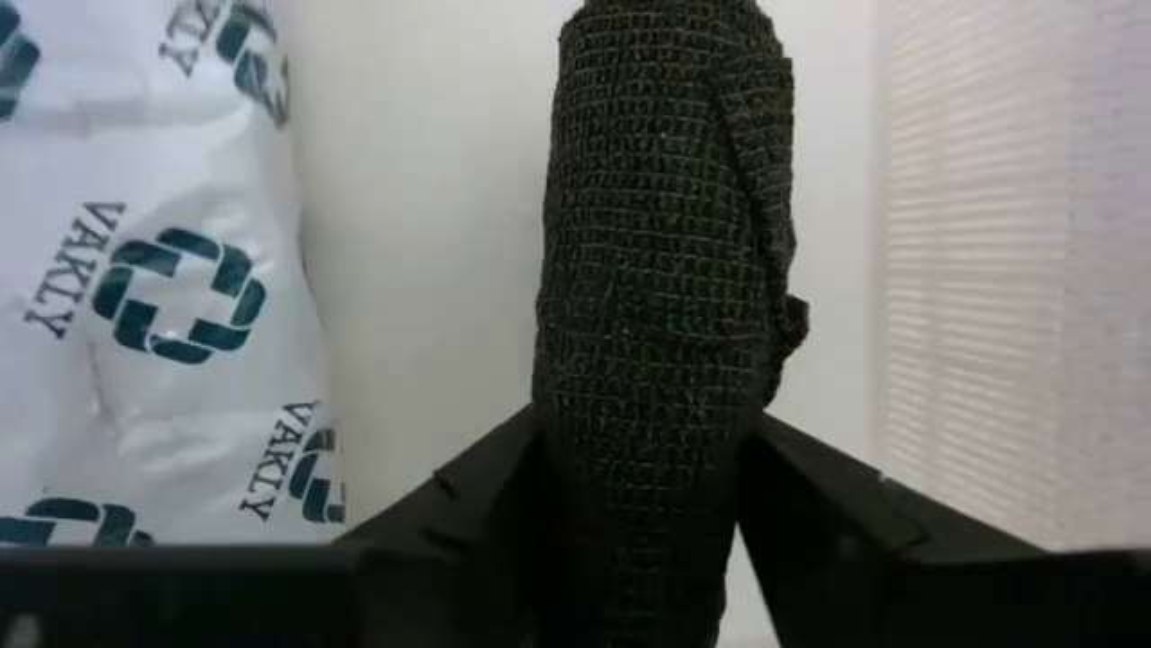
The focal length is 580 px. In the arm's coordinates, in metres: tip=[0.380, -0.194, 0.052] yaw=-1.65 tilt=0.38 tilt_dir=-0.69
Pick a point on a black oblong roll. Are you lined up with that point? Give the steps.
Black oblong roll: at (669, 317)
Where the gripper would land: (635, 424)
Gap right in the image ≈ -0.005 m (measured in the arm's xy plane; from this camera angle, the point appears right of the landing spot)
Gap up in the image ≈ 0.022 m
Image right, in the arm's axes = (cos(yaw), sin(yaw)) = (cos(-1.65), sin(-1.65)) = (-0.079, -0.997)
Image up, in the arm's axes = (-sin(yaw), cos(yaw)) = (0.997, -0.079)
Move = gap right · image right + gap up · image up = -0.005 · (-0.079, -0.997) + 0.022 · (0.997, -0.079) = (0.022, 0.003) m
New position = tip + move = (0.380, -0.194) + (0.022, 0.003) = (0.402, -0.191) m
Distance to move = √(0.022² + 0.003²) = 0.022 m
Lined up (within 0.02 m)? 0.022 ≥ 0.02, so no
